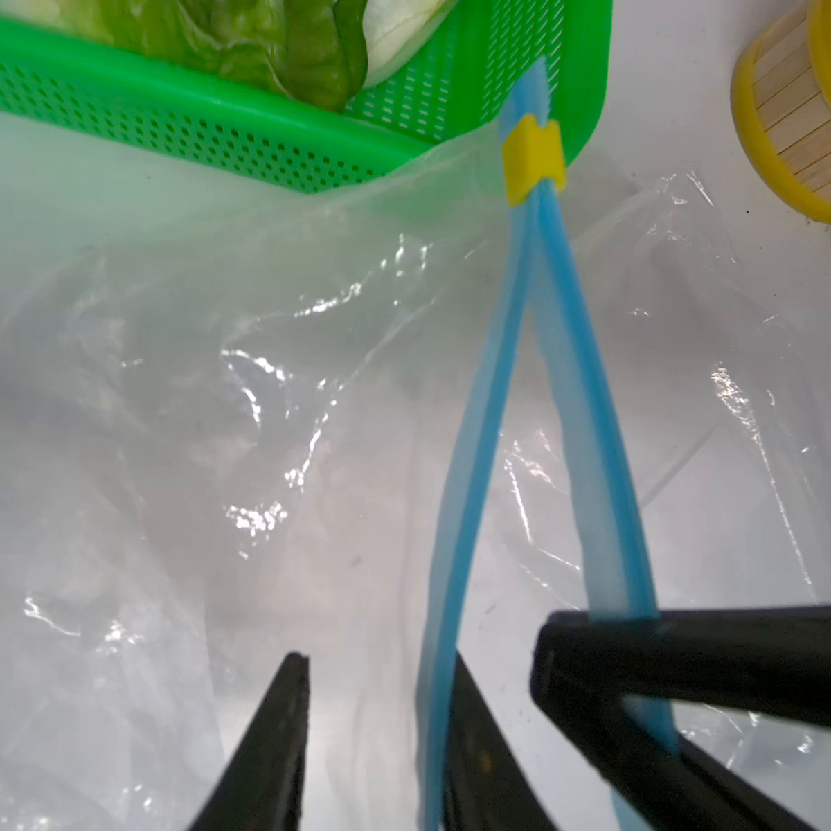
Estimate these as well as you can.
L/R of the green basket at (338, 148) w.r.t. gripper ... left
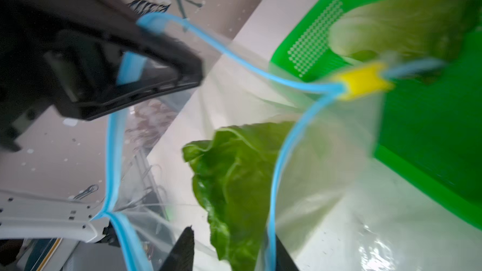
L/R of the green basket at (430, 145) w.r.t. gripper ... right
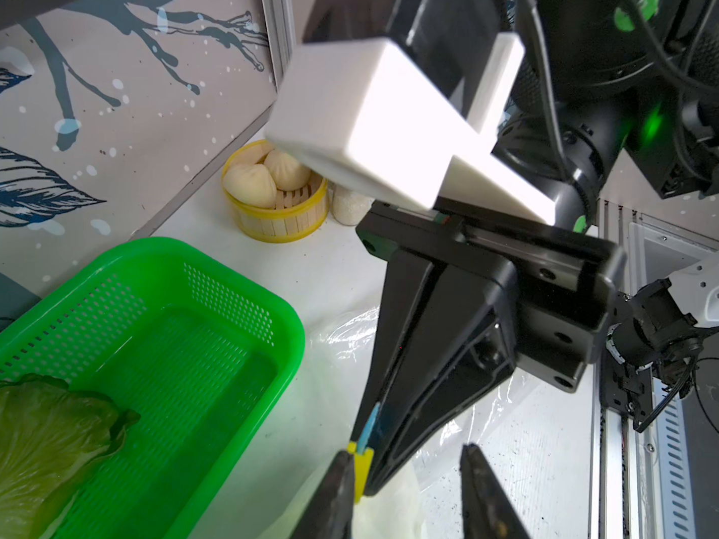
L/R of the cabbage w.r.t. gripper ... left
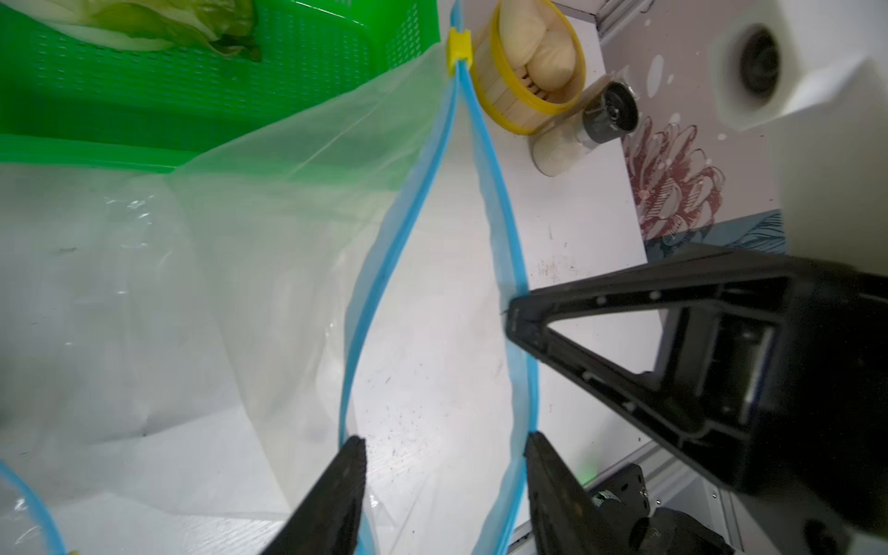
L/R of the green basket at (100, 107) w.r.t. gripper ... left
